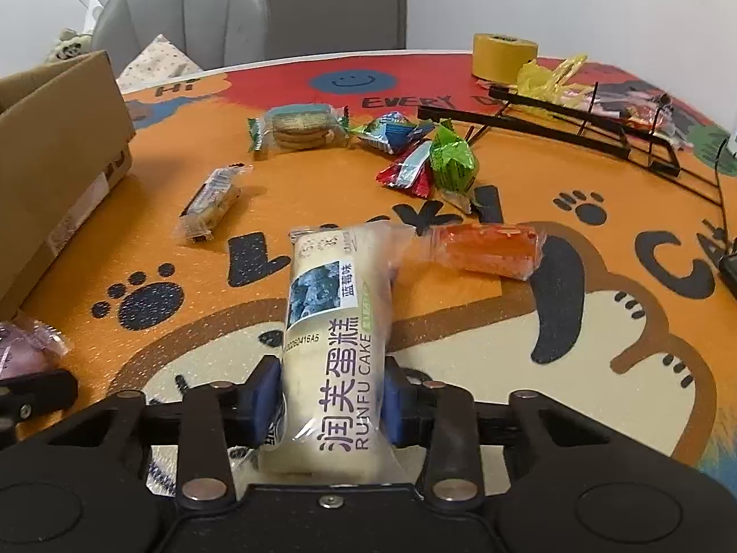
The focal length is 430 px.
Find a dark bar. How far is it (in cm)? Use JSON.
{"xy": [210, 202], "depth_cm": 24.1}
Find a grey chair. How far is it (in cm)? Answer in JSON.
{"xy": [186, 12], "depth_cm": 91.8}
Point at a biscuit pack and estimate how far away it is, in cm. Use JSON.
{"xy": [301, 127], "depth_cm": 31.2}
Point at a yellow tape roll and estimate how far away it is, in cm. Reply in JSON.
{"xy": [501, 56], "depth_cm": 41.9}
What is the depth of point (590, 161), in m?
0.307
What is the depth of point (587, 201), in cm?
26.3
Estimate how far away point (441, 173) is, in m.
0.245
